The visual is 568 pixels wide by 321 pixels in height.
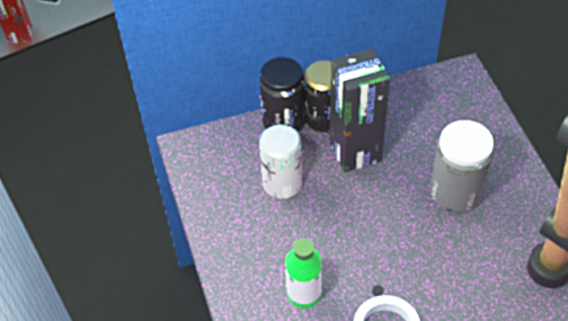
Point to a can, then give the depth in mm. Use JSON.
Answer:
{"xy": [318, 96], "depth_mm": 1474}

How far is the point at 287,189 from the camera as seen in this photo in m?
1.45

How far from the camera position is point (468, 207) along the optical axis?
56.44 inches

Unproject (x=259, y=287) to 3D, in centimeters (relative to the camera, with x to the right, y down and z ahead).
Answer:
(-3.9, 20.0, 137.2)

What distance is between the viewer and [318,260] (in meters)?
1.27

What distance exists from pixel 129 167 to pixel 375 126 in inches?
45.17

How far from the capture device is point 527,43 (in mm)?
2657

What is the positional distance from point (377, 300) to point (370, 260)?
8.9cm

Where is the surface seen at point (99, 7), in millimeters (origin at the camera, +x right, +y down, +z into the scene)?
(-575, -477, 2780)

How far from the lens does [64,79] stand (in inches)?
103.14

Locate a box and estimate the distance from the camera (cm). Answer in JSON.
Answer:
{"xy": [358, 109], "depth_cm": 137.6}

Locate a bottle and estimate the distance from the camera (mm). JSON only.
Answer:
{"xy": [303, 274], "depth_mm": 1267}

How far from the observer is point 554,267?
4.356 feet

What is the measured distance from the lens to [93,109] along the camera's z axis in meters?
2.55

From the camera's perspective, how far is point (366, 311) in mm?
1314

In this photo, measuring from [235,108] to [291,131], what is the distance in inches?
17.01
